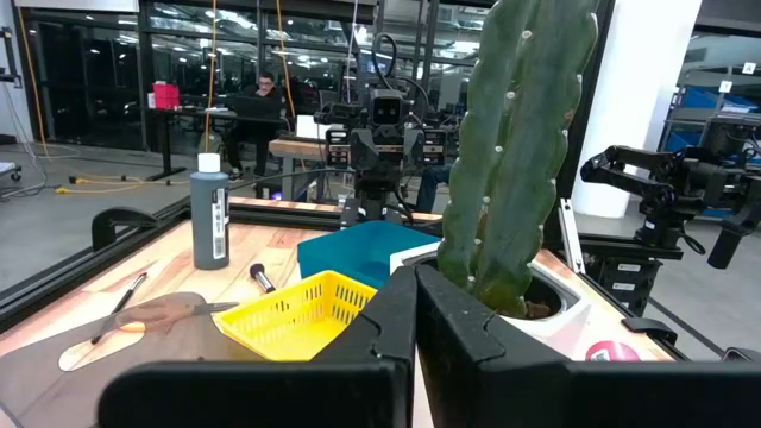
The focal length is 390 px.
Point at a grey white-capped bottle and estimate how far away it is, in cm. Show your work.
Location: (209, 194)
Edges: (207, 153), (212, 268)
Size in pixels = sqrt((212 - 207)**2 + (268 - 153)**2) = 115 px
Physical size ~ 16.4 cm
Depth = focal length * physical size / size in pixels = 390 * 16.4 / 115 = 55.6 cm
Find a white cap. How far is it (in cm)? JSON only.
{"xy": [207, 158], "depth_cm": 53.5}
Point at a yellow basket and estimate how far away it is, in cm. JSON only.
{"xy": [287, 325], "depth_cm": 41.1}
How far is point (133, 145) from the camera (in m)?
5.033
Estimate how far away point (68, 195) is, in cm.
359.3
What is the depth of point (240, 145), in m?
4.700
